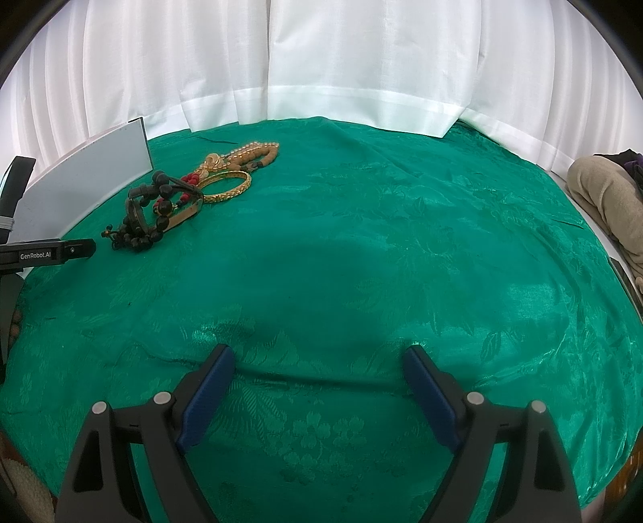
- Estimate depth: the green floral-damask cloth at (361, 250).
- 16.5 cm
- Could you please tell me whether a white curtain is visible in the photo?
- Yes, it is.
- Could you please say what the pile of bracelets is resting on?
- On the green cloth.
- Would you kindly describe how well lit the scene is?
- The scene is brightly and fairly evenly lit, with a soft sheen on the fabric.
